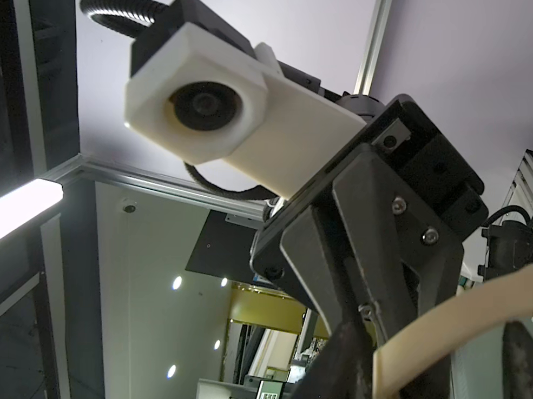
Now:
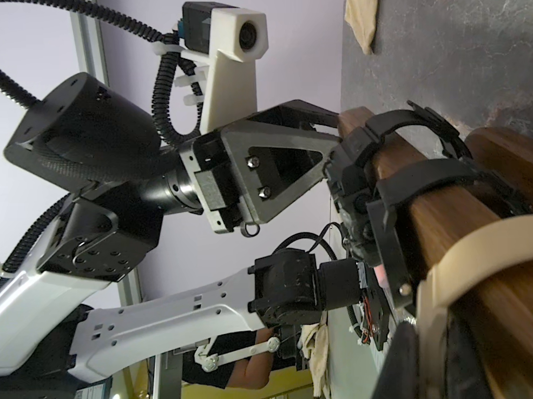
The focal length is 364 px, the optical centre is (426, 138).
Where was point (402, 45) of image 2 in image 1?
out of view
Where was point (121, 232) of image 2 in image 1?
moved
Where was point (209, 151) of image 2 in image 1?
moved
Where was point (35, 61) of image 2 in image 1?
out of view
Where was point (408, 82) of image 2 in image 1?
out of view
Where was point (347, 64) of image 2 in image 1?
out of view
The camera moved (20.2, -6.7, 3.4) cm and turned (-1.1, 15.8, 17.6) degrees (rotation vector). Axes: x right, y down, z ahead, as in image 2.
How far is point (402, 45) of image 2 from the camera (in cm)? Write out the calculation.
Match in image 1: out of view, so can't triangulate
Depth ≈ 38.1 cm
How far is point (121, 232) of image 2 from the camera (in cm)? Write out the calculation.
Match in image 1: it moved, so can't triangulate
Depth ≈ 27.3 cm
